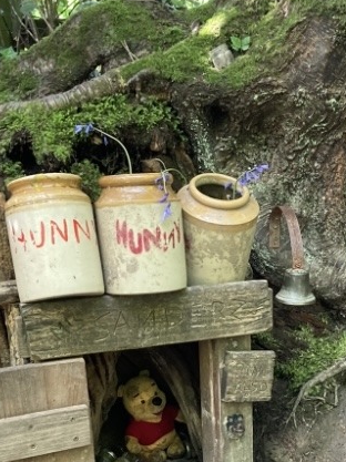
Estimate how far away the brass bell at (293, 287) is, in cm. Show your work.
Edge pixels: (275, 297), (315, 297)
Actual size: about 17.5 cm
Apparent size = 315 - 275 = 40 px
Focal length: about 650 px
Depth = focal length * actual size / apparent size = 650 * 17.5 / 40 = 284.4 cm
